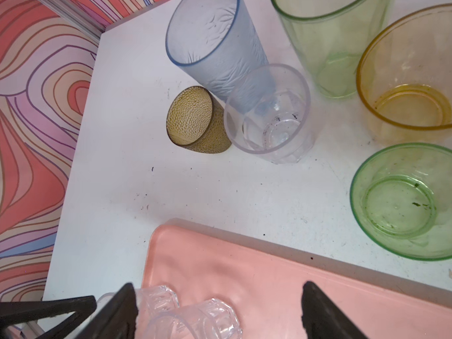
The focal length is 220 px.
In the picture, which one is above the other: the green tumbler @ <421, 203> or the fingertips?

The green tumbler @ <421, 203>

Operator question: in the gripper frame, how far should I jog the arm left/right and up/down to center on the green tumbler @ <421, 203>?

Right by 0.192 m / down by 0.031 m

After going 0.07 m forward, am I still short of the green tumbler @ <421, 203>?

Yes

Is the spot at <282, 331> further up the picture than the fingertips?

No

